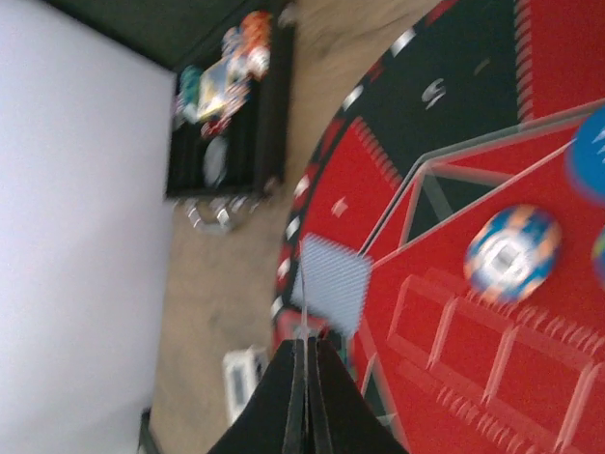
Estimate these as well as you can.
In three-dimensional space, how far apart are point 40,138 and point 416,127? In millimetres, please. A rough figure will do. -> Around 590 mm, point to point.
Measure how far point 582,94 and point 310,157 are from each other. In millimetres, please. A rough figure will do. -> Roughly 220 mm in a straight line.
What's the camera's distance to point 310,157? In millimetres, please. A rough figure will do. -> It's roughly 361 mm from the lens.
